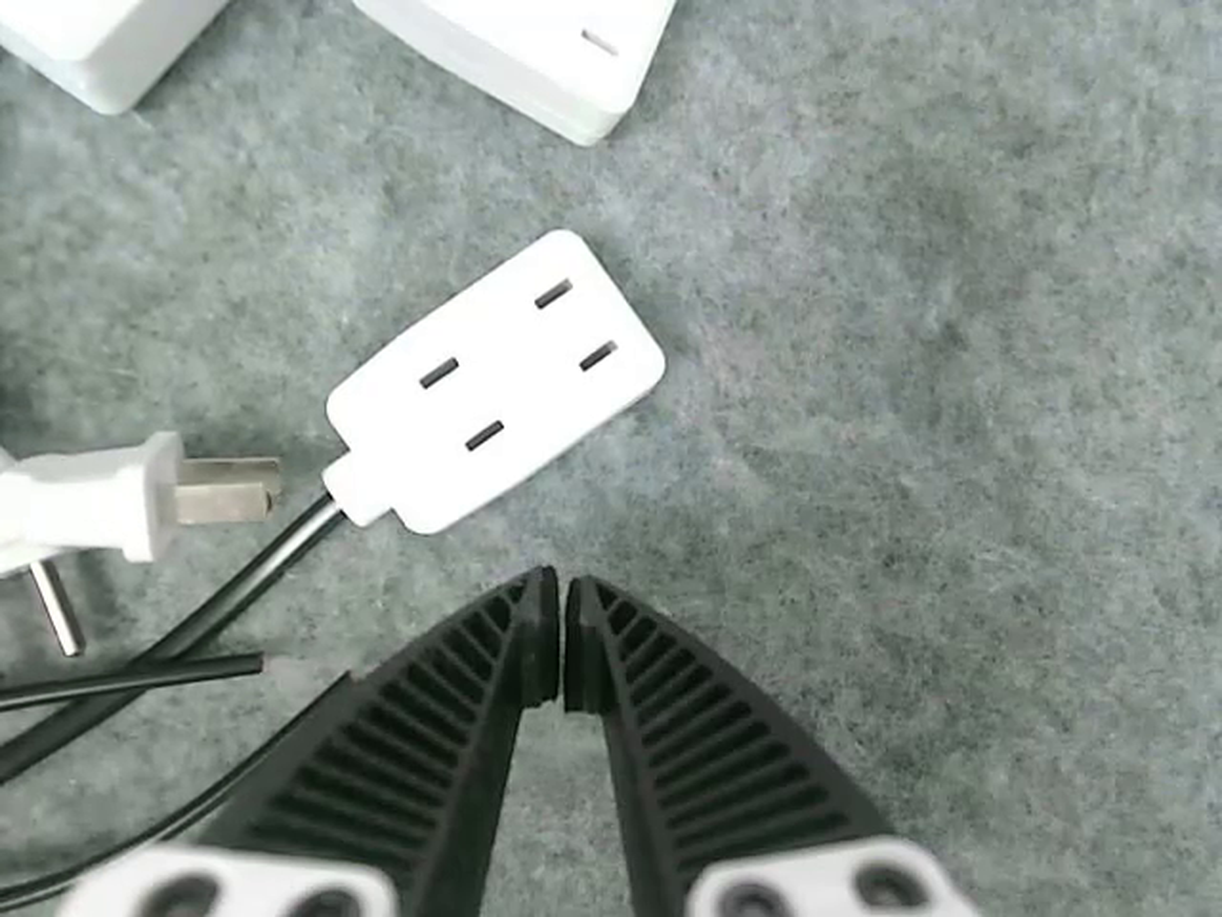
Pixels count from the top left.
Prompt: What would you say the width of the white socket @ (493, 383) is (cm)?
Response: About 3.0 cm, judging by the image.

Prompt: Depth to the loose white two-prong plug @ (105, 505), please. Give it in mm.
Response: 128 mm, roughly.

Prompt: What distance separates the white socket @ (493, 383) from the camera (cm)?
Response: Close to 14.0 cm.

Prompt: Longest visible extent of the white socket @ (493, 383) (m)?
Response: Roughly 0.057 m at its longest.

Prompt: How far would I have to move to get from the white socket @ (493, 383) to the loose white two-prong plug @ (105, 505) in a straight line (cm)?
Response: 6.0 cm or so.

